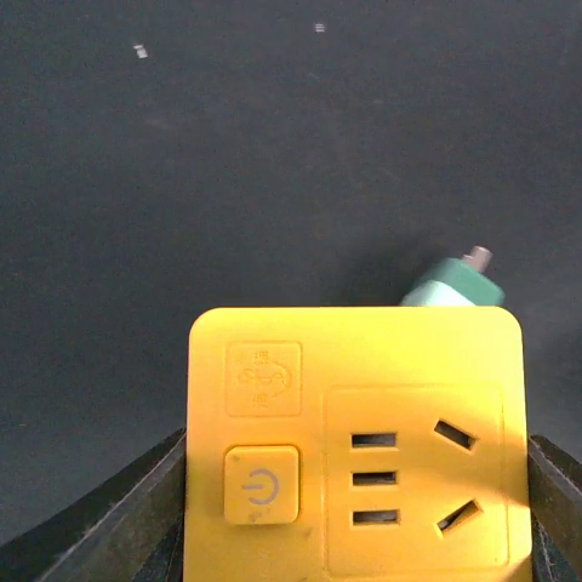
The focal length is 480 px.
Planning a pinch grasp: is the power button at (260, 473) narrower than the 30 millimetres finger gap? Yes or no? Yes
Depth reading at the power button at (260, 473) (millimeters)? ~81 millimetres
